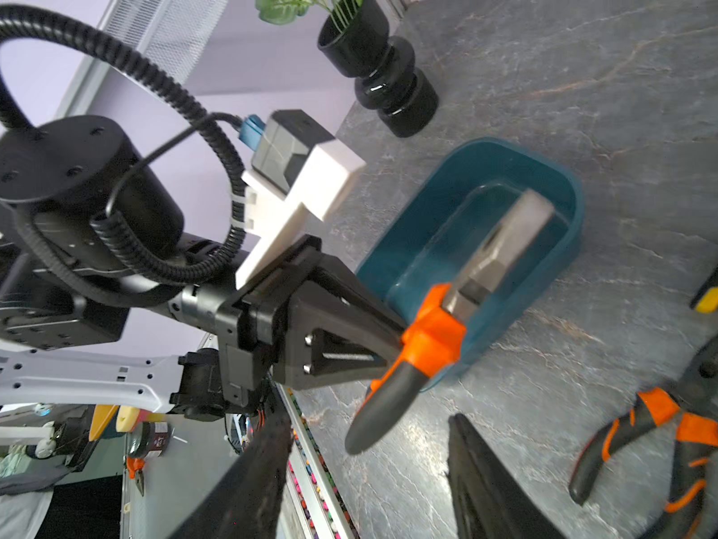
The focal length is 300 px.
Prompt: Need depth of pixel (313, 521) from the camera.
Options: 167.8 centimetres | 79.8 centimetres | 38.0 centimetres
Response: 38.0 centimetres

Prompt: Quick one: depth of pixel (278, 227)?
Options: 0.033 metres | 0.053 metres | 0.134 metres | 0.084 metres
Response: 0.134 metres

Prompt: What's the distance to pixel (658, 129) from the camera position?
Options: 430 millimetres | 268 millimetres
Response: 268 millimetres

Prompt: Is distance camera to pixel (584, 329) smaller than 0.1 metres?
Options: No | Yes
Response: No

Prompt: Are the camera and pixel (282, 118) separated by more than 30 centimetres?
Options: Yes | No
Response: No

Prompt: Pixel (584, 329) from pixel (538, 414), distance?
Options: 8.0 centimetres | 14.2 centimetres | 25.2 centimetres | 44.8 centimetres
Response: 8.0 centimetres

